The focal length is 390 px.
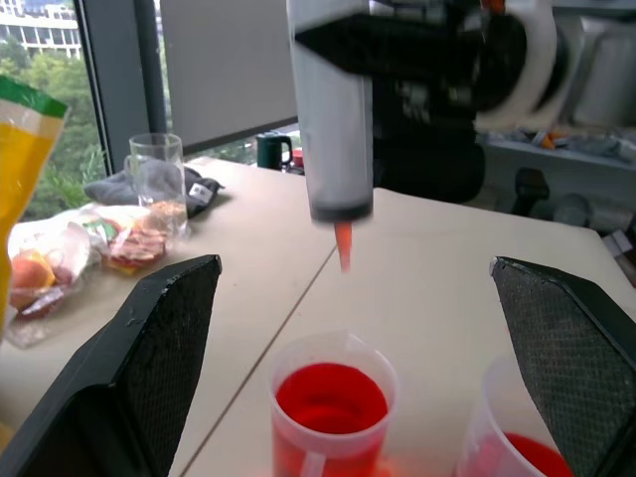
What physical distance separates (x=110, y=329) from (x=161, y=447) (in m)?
0.022

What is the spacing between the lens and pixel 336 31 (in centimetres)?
16.2

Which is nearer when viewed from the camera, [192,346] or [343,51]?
[192,346]

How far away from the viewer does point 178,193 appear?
1.668 ft

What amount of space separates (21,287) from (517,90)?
16.65 inches

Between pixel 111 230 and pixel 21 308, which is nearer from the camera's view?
pixel 21 308

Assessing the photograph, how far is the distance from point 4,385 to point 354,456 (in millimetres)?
272

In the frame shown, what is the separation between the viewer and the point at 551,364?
7.6cm

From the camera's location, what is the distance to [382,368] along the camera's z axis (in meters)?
0.238

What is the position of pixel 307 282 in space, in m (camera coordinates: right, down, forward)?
(-0.013, 0.049, 0.455)

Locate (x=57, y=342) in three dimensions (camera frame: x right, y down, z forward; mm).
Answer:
(-227, 88, 335)

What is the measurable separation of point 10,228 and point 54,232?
0.486 feet

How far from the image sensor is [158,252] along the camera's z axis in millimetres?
445

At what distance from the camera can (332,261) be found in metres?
0.500

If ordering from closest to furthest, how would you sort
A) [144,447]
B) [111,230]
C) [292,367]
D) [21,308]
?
[144,447] < [292,367] < [21,308] < [111,230]

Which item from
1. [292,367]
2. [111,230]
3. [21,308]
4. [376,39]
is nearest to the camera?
[376,39]

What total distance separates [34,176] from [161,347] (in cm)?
28.2

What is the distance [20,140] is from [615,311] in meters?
0.342

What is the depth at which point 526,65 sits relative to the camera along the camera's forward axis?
18.0cm

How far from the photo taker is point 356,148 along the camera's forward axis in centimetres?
19.7

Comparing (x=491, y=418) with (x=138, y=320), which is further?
(x=491, y=418)

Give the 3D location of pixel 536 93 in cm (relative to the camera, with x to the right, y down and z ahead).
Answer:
(10.5, -7.1, 18.9)

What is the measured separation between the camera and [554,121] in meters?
0.212
